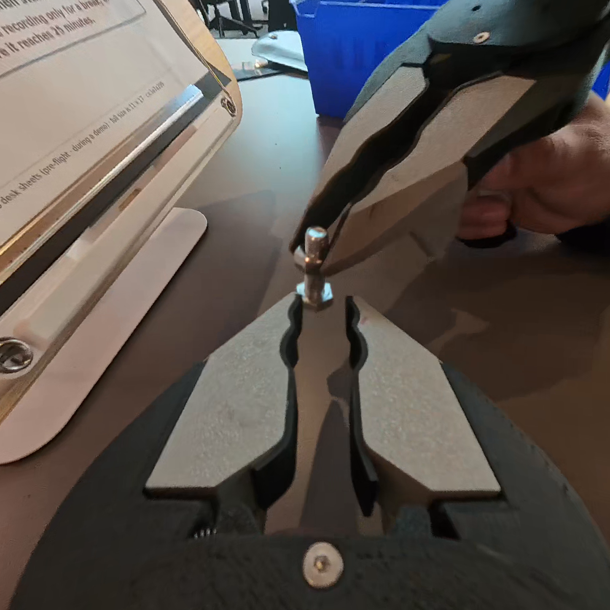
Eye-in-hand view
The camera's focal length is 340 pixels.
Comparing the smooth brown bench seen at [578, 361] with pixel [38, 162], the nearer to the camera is pixel [38, 162].
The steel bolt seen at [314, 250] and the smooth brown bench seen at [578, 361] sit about 16.4 cm from each other.
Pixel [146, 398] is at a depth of 20.2 cm.
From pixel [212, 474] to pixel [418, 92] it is 16.4 cm.
